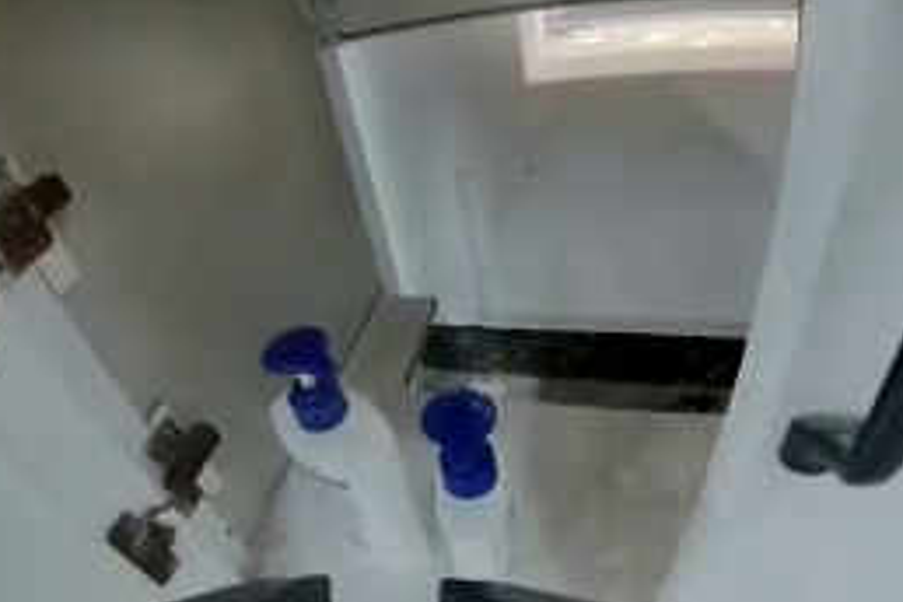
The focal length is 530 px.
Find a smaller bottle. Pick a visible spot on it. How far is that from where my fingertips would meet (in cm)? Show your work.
Where the fingertips would meet: at (362, 559), depth: about 10.7 cm
Smaller bottle: at (334, 435), depth: about 28.6 cm
Ahead = object depth - fingertip depth = 28.6 - 10.7 = 17.9 cm
Right of the fingertips: about -2.7 cm
Down from the fingertips: about 1.6 cm
Total distance = sqrt(ahead^2 + right^2 + down^2) = sqrt(17.9^2 + (-2.7)^2 + 1.6^2) = 18.2 cm
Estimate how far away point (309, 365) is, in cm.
26.5
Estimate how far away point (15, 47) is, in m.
0.20
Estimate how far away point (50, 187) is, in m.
0.21
